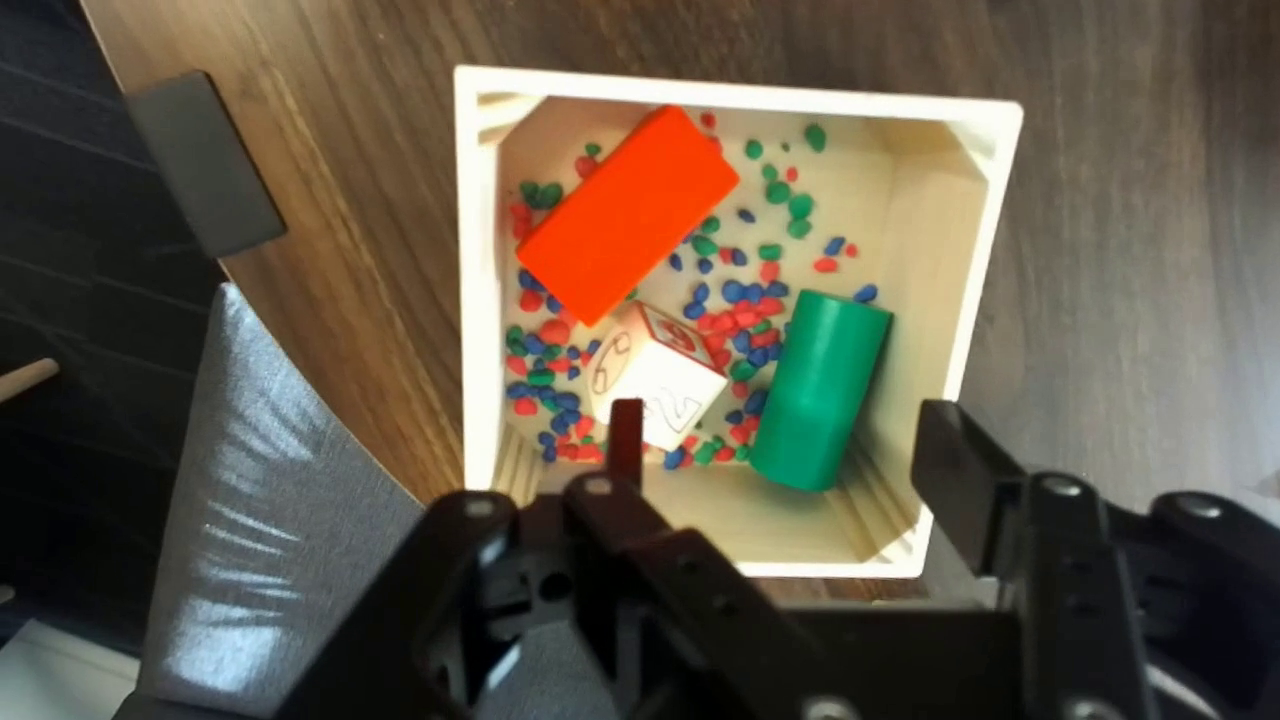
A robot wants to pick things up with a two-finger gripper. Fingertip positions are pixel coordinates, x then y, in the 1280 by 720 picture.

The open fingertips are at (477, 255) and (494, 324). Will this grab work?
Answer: No

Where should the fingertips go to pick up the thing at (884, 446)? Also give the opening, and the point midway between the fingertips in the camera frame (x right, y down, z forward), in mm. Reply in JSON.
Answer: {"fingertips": [[736, 325], [982, 312]], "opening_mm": 77, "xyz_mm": [67, -14, 227]}

